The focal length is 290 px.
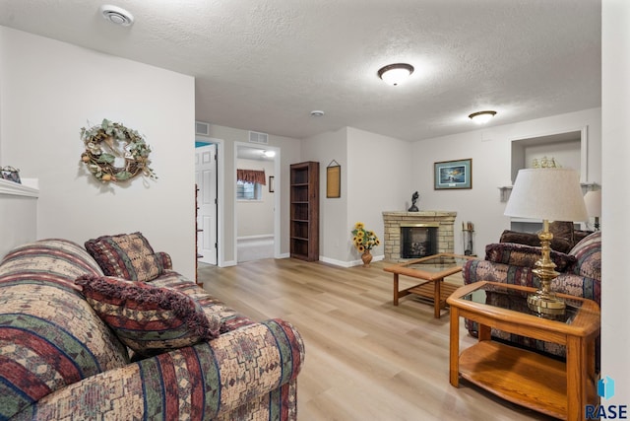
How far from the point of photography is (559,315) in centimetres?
149

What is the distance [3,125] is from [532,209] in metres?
3.64

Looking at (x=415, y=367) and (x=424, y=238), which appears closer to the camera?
(x=415, y=367)

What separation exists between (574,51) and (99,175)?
4.30 meters

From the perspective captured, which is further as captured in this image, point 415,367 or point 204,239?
point 204,239

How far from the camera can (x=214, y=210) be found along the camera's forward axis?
16.4ft

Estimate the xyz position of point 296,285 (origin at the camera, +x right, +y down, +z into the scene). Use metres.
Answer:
(-0.24, 0.99, 3.84)

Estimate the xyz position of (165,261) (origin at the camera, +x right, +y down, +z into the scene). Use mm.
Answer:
(-1317, 452, 2555)

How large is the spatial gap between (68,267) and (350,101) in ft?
11.2

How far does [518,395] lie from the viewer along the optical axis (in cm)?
151

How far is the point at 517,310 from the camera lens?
5.17 feet

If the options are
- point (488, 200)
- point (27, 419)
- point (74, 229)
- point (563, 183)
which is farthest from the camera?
point (488, 200)

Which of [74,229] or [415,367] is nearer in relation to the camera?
[415,367]

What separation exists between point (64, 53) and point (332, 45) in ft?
7.37

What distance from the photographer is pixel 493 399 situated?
161cm

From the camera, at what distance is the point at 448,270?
115 inches

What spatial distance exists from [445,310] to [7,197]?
11.4ft

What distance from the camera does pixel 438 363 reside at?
1.97 m

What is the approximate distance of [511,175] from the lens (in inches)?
194

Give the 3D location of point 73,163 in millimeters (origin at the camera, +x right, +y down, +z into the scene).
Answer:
(-2053, -401, 2457)

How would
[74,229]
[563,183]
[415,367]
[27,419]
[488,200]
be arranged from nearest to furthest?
[27,419]
[563,183]
[415,367]
[74,229]
[488,200]

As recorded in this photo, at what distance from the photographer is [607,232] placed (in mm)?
875

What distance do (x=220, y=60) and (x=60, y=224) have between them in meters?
1.98
